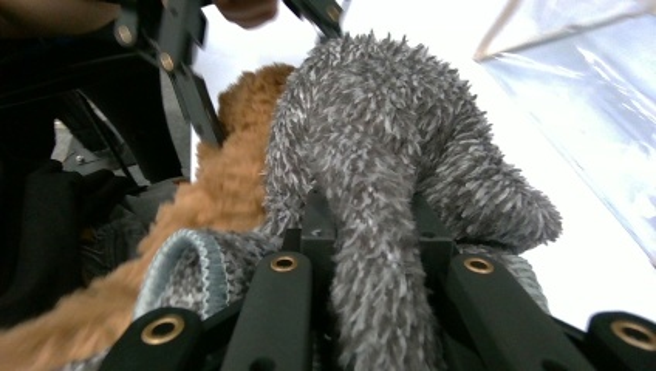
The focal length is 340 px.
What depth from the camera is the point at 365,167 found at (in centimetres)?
8.3

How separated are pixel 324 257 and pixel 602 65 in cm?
38.6

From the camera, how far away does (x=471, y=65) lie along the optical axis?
34.9 centimetres

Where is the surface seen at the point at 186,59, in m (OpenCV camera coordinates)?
(-0.071, -0.064, 0.169)

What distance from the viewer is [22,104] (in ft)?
1.323

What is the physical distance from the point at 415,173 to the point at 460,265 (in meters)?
0.030

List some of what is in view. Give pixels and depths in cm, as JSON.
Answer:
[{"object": "grey sock", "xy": [372, 163], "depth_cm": 8.4}]

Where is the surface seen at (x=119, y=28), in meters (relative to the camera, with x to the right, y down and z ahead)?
(-0.103, -0.078, 0.166)

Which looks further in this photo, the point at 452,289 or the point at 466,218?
the point at 466,218

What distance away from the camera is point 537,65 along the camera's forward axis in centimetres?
33.5

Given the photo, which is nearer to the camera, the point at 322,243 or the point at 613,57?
the point at 322,243

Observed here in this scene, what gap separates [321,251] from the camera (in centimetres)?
7.6

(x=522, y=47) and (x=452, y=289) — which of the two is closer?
(x=452, y=289)

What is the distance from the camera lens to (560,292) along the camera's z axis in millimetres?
209

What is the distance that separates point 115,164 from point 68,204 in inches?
47.56

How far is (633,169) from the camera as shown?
0.827 ft

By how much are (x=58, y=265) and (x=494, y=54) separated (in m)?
0.433

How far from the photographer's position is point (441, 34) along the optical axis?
38.5 centimetres
